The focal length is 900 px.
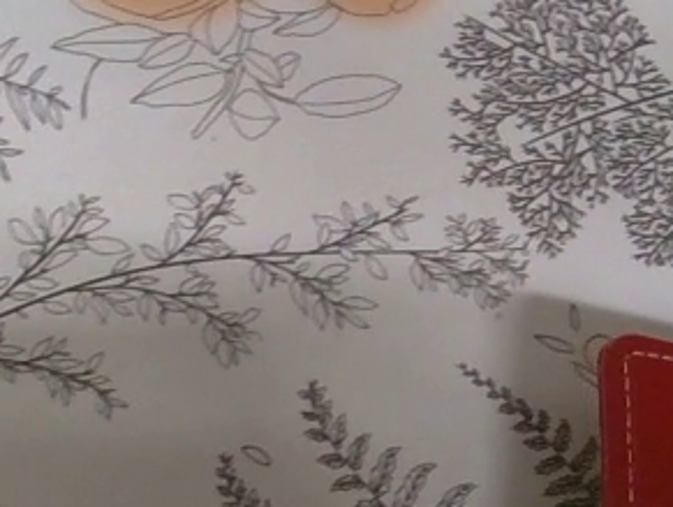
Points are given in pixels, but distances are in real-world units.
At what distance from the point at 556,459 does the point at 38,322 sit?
94 mm

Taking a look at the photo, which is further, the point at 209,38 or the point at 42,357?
the point at 209,38

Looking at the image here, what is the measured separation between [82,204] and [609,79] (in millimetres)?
108

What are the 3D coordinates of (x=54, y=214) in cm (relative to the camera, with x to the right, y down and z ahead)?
(-4.9, -0.7, 15.5)

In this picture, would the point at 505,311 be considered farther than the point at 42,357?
Yes

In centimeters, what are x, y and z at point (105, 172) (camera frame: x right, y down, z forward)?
(-4.1, -1.4, 16.0)

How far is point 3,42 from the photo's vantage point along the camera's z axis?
0.16 metres

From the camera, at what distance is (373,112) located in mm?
176

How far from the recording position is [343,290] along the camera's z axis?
163mm

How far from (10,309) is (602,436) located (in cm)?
10.2

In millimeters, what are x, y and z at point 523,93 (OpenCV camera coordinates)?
(37, -31, 185)

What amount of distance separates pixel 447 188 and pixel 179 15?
0.196 ft

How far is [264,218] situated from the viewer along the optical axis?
16.4 centimetres

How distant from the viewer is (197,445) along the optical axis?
14.8cm

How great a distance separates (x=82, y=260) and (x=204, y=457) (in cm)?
4.0

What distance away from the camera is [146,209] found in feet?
0.52

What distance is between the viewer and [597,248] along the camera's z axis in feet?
0.58

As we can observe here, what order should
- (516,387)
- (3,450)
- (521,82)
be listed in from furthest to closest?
1. (521,82)
2. (516,387)
3. (3,450)

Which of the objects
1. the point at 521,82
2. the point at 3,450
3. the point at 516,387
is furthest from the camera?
the point at 521,82

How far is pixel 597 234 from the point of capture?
7.03 inches

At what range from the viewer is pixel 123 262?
15.5 centimetres

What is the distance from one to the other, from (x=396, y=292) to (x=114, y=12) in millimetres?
73

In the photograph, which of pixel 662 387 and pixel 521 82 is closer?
pixel 662 387
